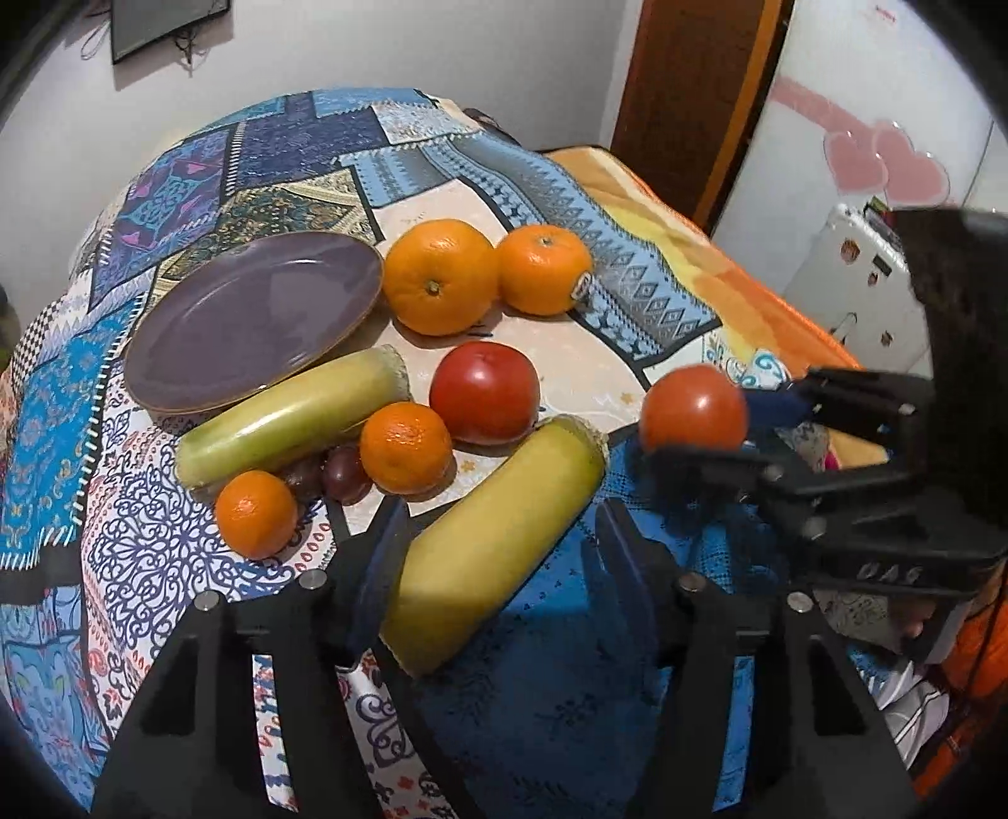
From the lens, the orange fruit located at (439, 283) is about 19.0cm away.
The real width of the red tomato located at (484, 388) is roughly 4.7cm.
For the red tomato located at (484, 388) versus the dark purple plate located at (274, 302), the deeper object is the dark purple plate.
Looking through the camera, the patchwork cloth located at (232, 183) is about 30.9cm away.
